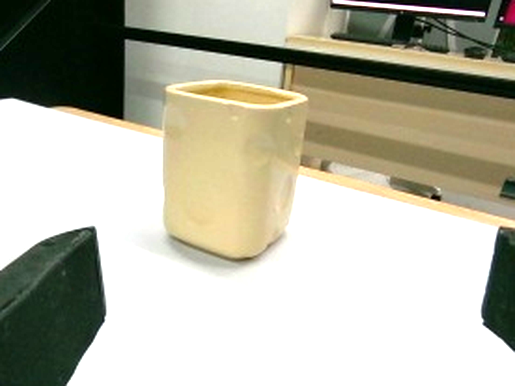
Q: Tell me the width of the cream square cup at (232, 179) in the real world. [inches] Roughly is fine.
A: About 4 in.
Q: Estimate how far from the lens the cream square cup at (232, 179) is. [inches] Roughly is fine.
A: Looks like 10 in.
